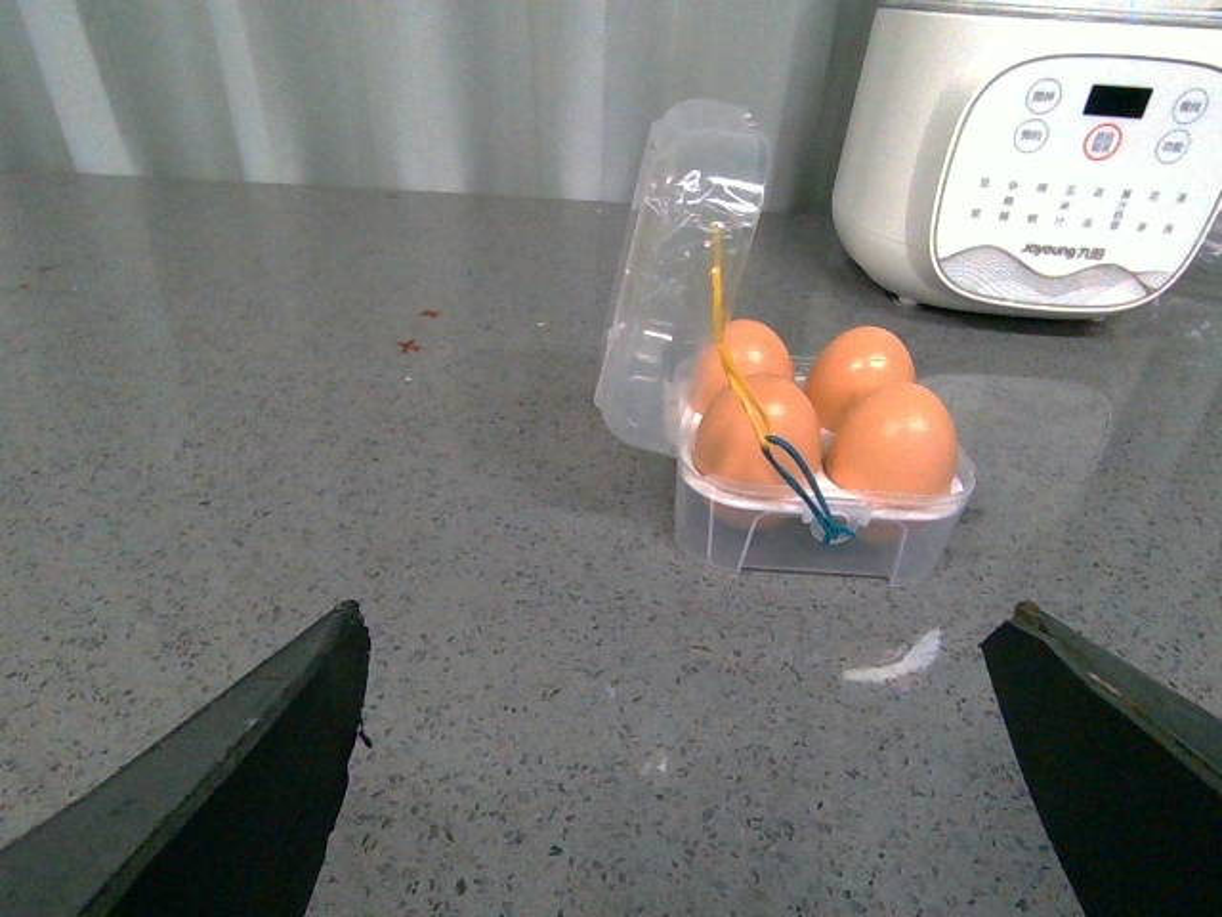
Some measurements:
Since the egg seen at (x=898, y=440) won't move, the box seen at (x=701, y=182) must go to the right in the image to meet it.
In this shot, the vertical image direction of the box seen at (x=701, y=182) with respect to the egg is up.
